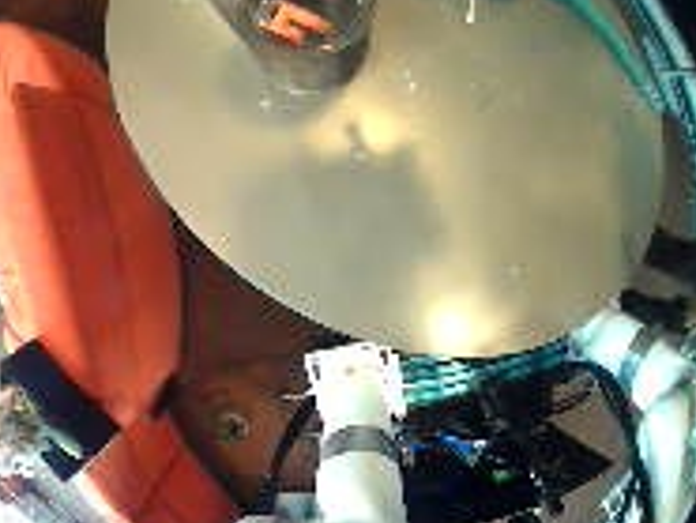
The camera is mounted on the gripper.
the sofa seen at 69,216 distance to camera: 45 cm
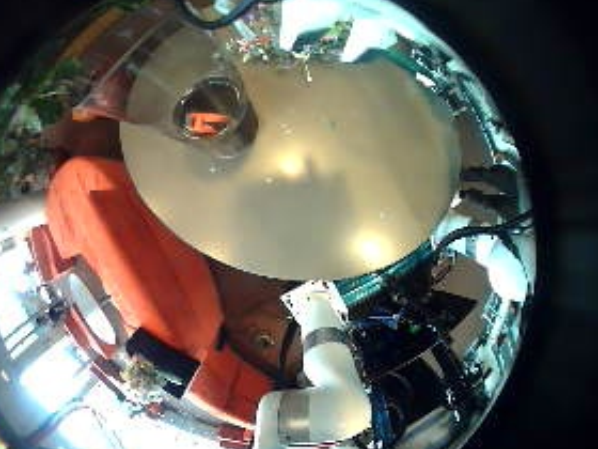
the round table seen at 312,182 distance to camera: 29 cm
